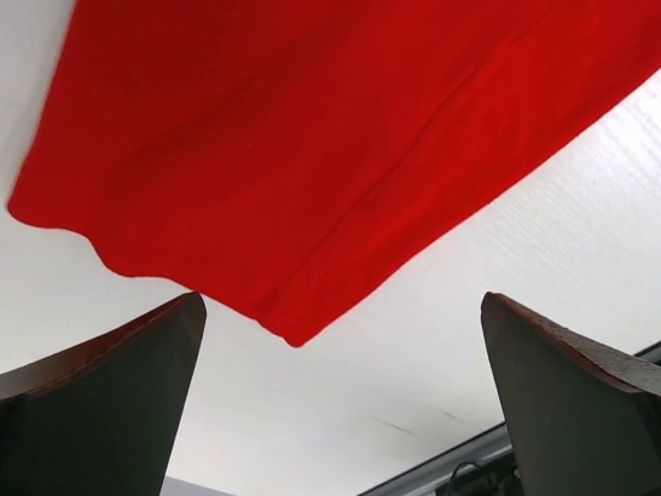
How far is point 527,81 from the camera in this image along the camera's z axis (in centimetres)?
19.8

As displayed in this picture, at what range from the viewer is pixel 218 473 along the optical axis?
17.88 inches

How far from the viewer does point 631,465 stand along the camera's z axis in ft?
0.231

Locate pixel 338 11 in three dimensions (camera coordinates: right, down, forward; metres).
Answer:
(0.003, -0.091, 0.182)

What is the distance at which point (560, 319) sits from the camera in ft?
0.997

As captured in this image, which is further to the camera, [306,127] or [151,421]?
[306,127]

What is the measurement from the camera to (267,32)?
0.616 ft

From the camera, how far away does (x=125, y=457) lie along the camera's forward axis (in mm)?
100

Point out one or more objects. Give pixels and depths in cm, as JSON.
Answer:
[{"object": "red t-shirt", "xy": [357, 109], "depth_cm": 20.8}]

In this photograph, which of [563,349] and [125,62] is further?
[125,62]

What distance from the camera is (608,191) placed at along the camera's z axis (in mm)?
236

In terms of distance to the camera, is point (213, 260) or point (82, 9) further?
point (213, 260)

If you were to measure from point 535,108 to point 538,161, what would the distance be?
27 millimetres

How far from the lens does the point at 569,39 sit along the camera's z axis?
185mm

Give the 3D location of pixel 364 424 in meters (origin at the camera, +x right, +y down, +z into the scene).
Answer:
(0.028, 0.147, 0.394)

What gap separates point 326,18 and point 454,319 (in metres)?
0.198

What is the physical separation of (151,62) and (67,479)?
0.543ft

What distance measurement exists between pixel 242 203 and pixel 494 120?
126 millimetres
